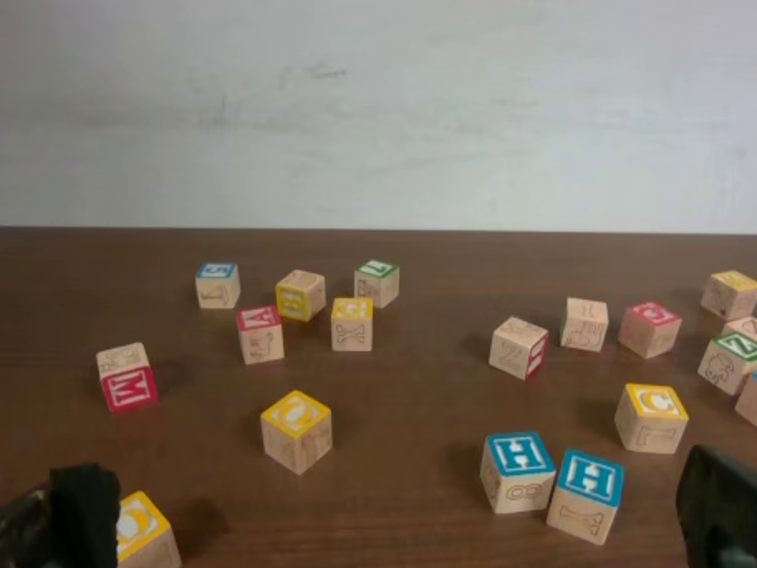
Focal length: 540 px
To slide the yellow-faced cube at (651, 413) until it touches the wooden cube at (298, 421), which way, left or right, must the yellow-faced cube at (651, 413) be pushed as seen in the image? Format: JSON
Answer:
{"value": "left"}
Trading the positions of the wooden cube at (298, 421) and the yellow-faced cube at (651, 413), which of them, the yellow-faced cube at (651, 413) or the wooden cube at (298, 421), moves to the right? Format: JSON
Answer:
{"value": "the wooden cube"}
